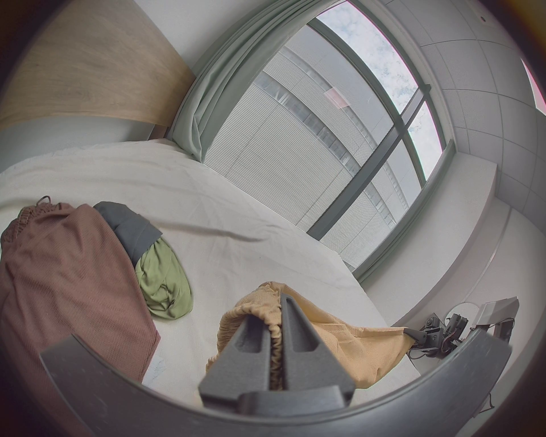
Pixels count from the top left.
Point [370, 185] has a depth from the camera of one hundred thirty-seven centimetres.
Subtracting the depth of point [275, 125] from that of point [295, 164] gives nineteen centimetres.
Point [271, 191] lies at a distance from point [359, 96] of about one hundred twenty-eight centimetres.
